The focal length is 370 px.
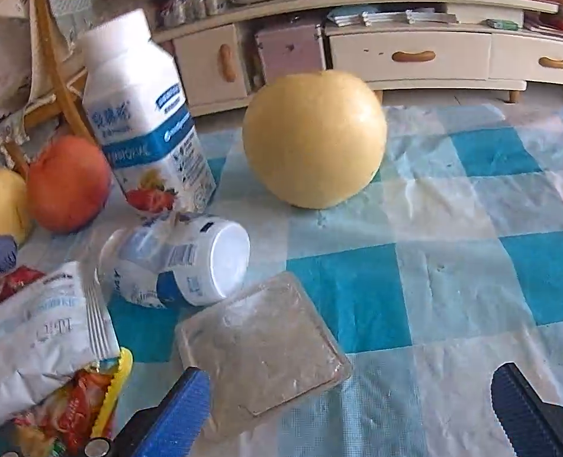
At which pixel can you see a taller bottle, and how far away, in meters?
(140, 115), 0.180 meters

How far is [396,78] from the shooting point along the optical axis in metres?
1.150

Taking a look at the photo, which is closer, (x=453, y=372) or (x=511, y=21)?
(x=453, y=372)

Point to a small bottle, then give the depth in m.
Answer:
(181, 269), 0.163 m

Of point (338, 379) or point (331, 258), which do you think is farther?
point (331, 258)

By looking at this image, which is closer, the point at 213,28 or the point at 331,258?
the point at 331,258

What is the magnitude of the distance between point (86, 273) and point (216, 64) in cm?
121.8

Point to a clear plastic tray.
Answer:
(264, 352)

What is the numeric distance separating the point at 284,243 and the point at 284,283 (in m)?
0.031

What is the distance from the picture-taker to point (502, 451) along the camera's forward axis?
0.307ft

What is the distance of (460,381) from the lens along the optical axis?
119 millimetres

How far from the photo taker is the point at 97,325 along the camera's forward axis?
0.144 m

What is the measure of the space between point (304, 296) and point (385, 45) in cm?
116.4

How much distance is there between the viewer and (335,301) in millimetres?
163

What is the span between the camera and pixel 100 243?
0.815 feet

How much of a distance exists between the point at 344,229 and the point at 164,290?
9.8cm

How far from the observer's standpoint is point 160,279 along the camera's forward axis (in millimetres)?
168

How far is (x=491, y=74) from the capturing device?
1.064 meters

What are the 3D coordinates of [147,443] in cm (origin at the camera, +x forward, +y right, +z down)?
(7.2, -3.5, 4.9)

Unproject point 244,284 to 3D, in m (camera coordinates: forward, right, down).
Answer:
(0.183, -0.019, 0.028)
